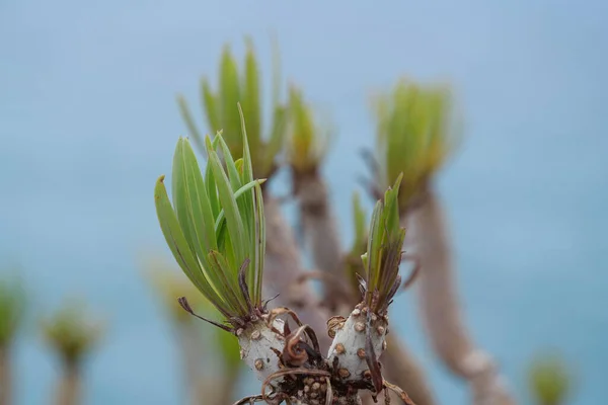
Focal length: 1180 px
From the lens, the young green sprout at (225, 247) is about 56.6 cm away.
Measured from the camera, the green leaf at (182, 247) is 55.9 cm away.
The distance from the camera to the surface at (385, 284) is 54.9 cm.
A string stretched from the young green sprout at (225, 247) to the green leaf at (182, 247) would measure 2.1 cm.
